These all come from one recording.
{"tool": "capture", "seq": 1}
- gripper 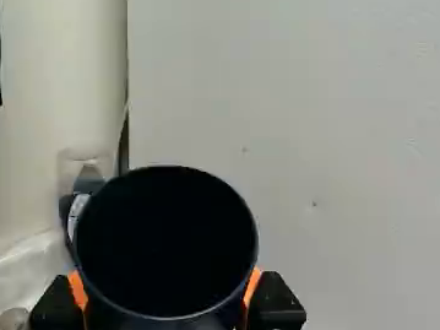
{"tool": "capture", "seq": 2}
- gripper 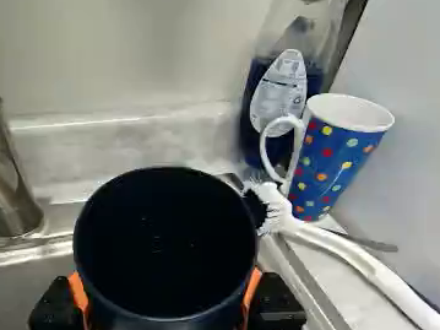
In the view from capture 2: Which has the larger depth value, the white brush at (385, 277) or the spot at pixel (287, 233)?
The spot at pixel (287, 233)
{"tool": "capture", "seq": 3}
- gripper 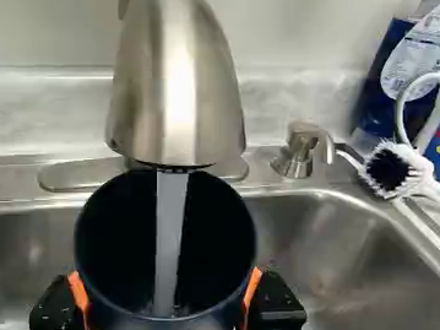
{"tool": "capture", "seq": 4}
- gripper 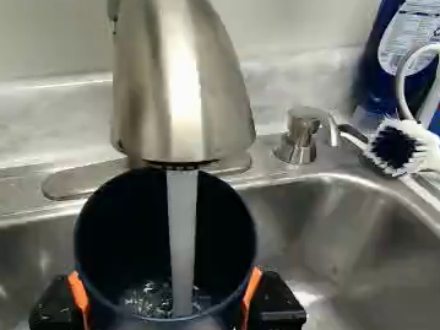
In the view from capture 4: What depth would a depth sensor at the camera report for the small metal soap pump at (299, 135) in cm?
Around 39.3 cm
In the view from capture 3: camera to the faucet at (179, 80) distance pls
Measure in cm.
Around 10.0 cm
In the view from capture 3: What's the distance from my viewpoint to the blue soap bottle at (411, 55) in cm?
Around 41.6 cm
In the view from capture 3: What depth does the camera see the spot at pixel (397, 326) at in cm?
Around 34.3 cm
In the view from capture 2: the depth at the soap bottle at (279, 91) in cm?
Around 39.2 cm
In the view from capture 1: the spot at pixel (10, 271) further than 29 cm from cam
Yes
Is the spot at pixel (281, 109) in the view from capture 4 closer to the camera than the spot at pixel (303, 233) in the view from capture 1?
No
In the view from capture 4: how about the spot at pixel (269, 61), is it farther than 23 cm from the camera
Yes
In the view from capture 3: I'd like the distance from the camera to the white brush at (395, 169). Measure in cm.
Around 37.7 cm
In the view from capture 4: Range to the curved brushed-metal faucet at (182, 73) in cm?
Around 9.9 cm
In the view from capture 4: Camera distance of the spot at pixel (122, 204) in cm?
Around 13.8 cm
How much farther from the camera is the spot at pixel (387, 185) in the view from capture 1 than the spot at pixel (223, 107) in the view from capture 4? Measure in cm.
13.9 cm
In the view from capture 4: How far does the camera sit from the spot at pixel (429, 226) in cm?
Around 33.8 cm
